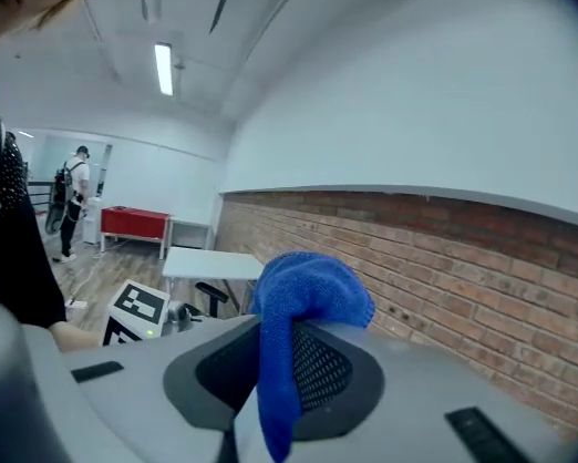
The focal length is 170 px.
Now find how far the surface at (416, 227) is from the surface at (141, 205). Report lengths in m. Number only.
4.077
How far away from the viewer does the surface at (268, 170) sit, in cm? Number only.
145.8
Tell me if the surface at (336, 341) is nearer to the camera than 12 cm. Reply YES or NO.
YES
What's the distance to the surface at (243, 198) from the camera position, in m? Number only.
2.347
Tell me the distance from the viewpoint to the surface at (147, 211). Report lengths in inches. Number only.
108.0
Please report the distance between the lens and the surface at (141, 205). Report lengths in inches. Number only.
104.3
